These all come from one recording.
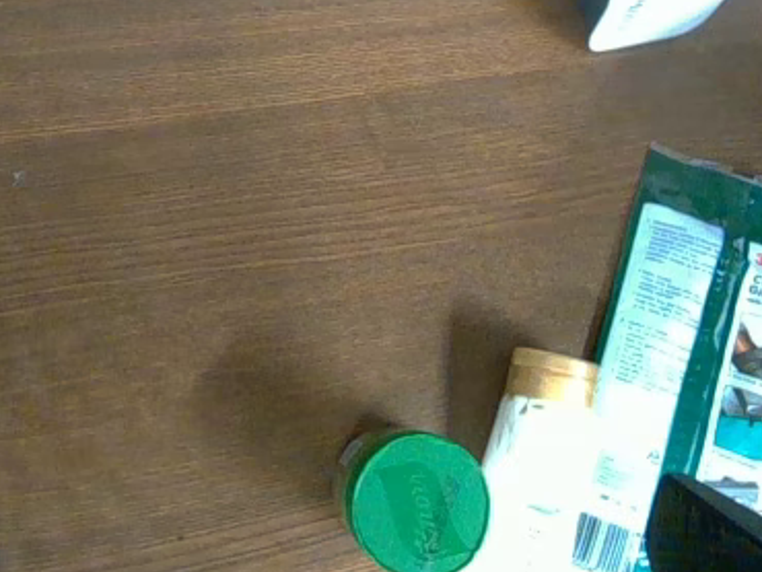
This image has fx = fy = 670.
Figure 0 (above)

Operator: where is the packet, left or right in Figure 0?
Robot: Right.
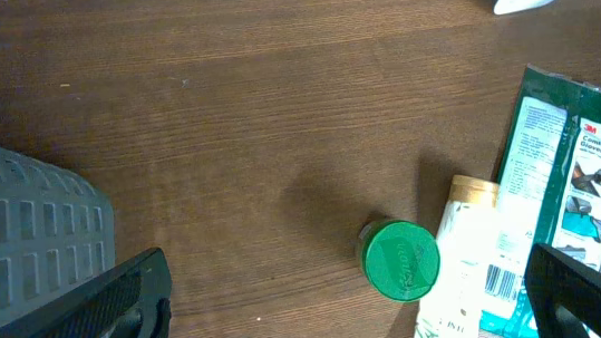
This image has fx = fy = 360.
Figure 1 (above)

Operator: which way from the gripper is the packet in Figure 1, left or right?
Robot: Right.
